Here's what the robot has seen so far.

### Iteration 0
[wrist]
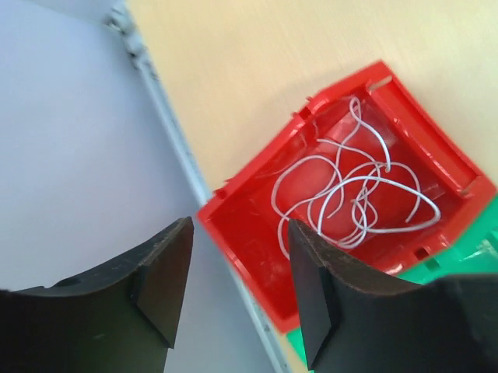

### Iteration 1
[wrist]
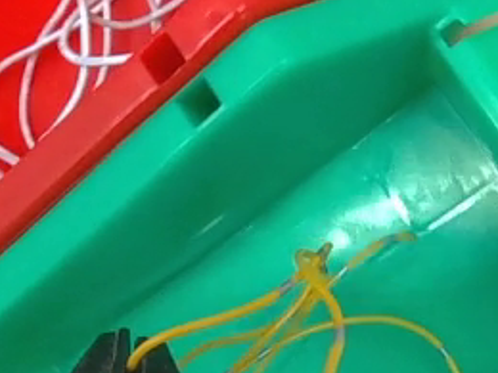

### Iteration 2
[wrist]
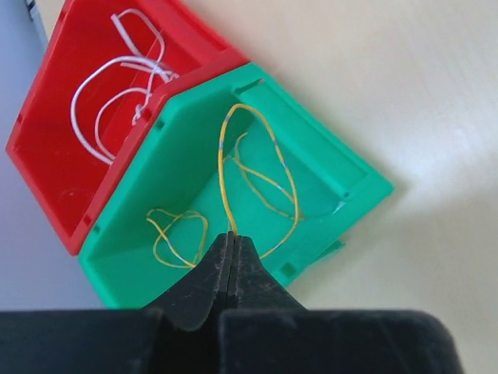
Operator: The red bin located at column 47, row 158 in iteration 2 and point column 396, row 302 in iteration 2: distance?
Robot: 11.1 in
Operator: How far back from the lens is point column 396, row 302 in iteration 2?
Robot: 8.9 in
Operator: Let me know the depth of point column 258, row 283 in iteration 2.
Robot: 3.7 in
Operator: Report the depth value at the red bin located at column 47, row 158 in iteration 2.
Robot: 11.9 in
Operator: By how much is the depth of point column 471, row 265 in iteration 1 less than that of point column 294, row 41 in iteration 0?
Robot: 3.0 in
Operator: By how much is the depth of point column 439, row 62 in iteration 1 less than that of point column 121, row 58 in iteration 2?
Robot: 5.5 in
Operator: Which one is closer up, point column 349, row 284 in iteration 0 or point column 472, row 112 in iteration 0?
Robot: point column 349, row 284 in iteration 0
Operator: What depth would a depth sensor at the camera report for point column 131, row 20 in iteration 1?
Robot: 8.6 in
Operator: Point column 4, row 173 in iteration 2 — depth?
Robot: 14.1 in
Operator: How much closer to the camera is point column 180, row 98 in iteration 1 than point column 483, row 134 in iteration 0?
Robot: 3.4 in
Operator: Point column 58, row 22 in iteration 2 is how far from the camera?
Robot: 10.6 in
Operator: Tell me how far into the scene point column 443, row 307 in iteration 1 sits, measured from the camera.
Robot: 7.5 in
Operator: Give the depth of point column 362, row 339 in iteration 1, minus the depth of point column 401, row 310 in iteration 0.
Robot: 6.0 in
